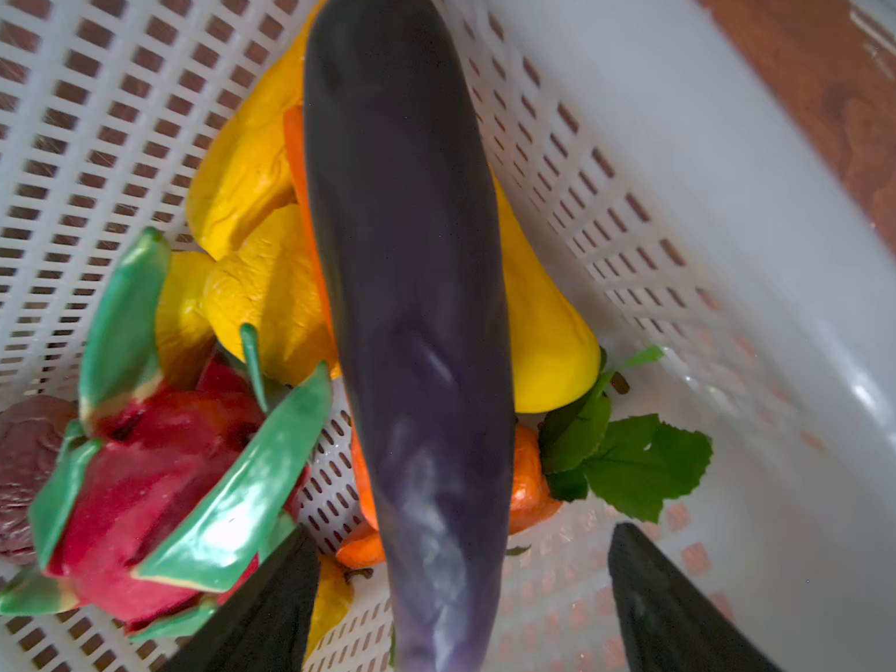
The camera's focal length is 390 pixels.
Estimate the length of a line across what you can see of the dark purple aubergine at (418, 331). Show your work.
True span ~ 4.1 cm
Edge pixels: (337, 341), (507, 322)
Span in the image = sqrt((507 - 337)**2 + (341 - 322)**2) = 171 px
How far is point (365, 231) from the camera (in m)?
0.082
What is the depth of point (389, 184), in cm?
7.9
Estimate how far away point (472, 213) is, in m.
0.085
